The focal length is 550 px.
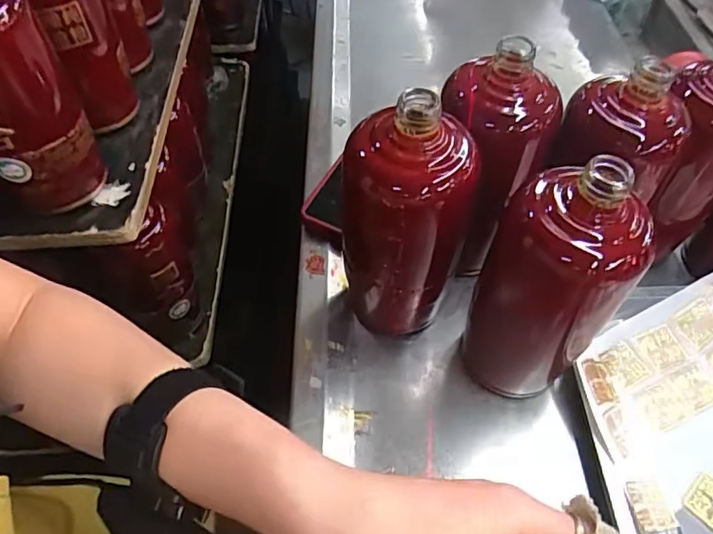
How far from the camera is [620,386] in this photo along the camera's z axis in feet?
1.325

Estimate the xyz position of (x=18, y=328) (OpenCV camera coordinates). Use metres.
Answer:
(-0.169, 0.031, 0.286)

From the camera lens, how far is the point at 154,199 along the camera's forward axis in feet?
1.767

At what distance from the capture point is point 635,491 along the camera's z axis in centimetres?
35.3

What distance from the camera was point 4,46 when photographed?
0.375 m

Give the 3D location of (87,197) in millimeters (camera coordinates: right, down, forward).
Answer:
(-220, -57, 466)

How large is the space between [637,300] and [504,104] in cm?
20.6

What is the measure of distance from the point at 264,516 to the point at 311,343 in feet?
0.615

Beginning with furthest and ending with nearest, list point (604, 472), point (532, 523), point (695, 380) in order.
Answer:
point (695, 380) → point (604, 472) → point (532, 523)

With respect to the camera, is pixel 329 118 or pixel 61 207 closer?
pixel 61 207

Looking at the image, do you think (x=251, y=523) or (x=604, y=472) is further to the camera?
(x=604, y=472)

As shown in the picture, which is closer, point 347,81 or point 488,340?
point 488,340

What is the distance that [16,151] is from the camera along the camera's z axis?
40.2cm

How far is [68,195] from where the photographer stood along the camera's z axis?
44.9 centimetres

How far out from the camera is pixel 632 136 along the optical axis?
0.349 metres

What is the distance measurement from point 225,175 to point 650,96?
59.7 cm

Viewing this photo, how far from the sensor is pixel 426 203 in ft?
1.039

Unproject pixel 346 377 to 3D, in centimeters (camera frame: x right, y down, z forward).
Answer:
(-0.7, 8.1, 40.7)

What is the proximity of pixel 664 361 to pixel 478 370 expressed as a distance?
15.1 centimetres

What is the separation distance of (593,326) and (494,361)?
83mm

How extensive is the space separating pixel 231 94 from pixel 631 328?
2.366ft

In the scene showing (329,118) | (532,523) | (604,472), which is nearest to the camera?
(532,523)

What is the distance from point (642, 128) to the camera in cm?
34.6
